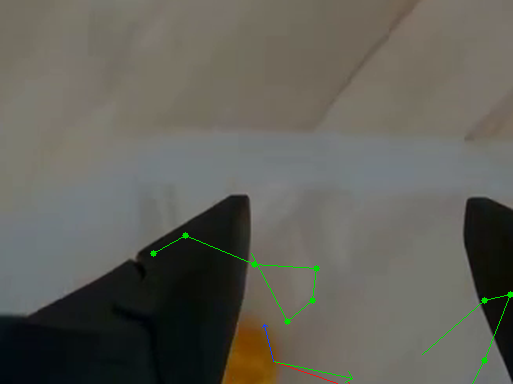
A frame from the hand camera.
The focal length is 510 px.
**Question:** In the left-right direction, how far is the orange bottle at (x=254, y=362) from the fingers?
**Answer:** left 0.035m

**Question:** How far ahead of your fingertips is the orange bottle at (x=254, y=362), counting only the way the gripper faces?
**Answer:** approximately 0.063m

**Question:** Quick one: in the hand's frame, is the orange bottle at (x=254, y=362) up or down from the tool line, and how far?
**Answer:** down 0.100m

